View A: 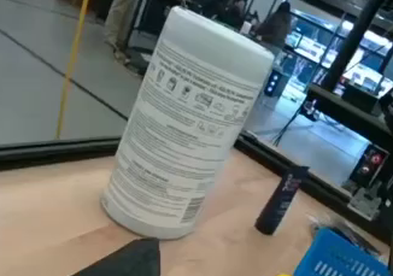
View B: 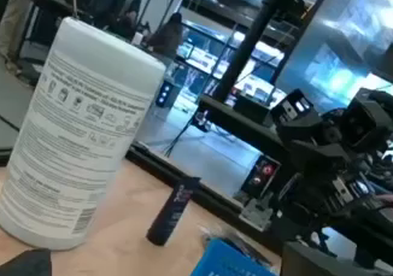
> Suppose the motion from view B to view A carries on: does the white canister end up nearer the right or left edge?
Right.
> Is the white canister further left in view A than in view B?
No.
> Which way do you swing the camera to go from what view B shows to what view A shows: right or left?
Left.
